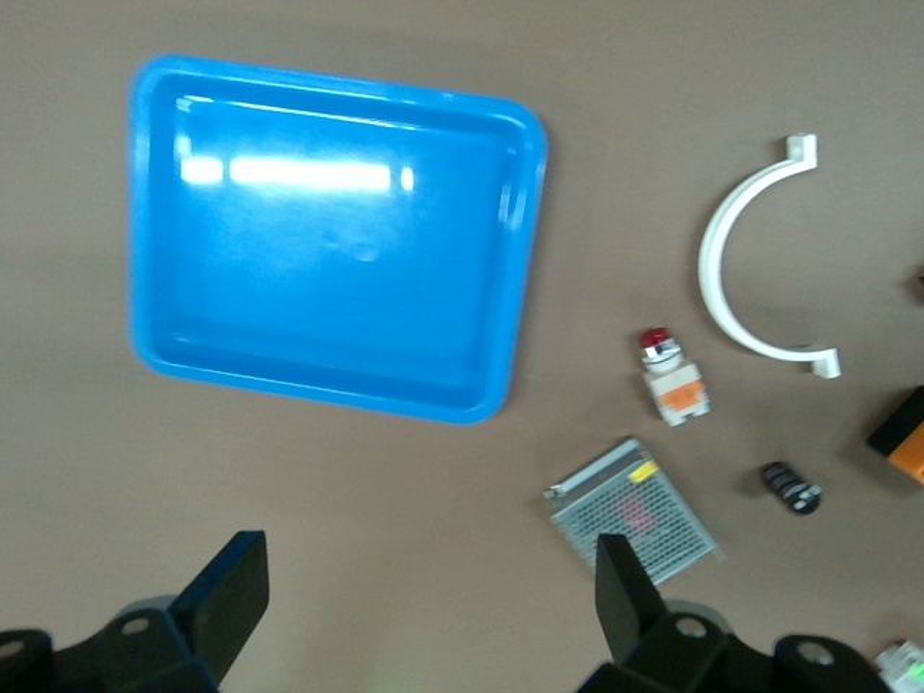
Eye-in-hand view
> From where this photo was taken, how far away is the capacitor at <800, 497>? (in cm)
46 cm
> From this photo, how wide is the tray at <332, 227>? (in cm)
33 cm
> Please report the distance between the lens and the tray at <332, 227>. (in cm)
48 cm
